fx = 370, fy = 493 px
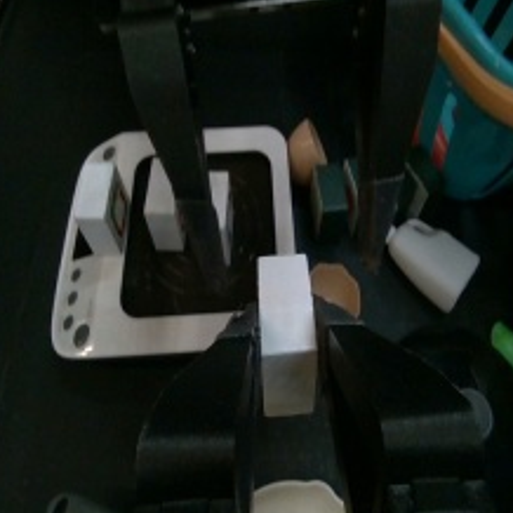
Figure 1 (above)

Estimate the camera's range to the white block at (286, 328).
approx. 12.3 centimeters

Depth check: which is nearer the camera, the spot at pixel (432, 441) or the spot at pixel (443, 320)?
the spot at pixel (432, 441)

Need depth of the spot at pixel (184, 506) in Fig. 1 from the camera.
approx. 7.1 centimeters

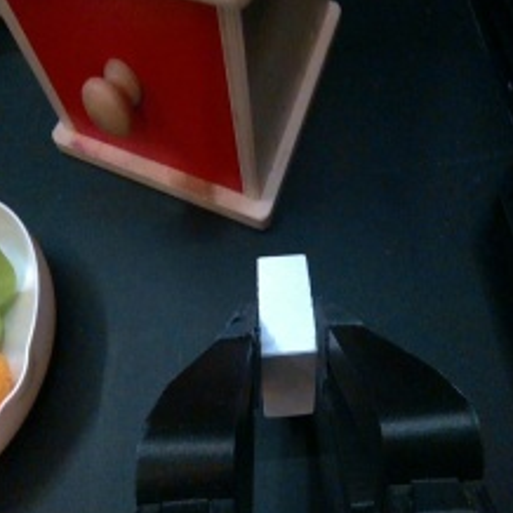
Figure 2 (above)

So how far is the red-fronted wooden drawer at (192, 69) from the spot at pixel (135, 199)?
approx. 9.0 centimeters

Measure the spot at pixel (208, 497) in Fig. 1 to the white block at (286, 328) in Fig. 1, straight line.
approx. 5.8 centimeters

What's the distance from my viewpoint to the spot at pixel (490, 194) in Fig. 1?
approx. 31.6 centimeters

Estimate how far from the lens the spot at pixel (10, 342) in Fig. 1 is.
approx. 28.9 centimeters

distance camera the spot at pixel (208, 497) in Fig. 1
approx. 7.1 centimeters

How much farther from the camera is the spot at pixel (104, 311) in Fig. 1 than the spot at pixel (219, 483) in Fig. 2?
20.0 centimeters

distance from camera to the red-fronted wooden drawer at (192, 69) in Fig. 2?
approx. 15.6 centimeters

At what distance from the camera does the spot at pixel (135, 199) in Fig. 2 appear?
approx. 22.6 centimeters

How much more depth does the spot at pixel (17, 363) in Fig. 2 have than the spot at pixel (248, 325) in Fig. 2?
approx. 6.5 centimeters

